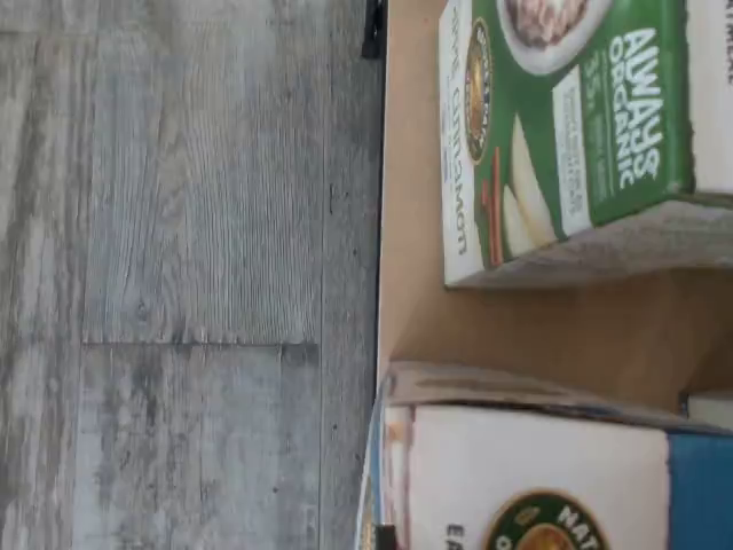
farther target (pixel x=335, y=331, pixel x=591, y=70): Pixel x=335, y=331
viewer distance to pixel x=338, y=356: 15.5 inches
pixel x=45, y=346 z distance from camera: 15.1 inches
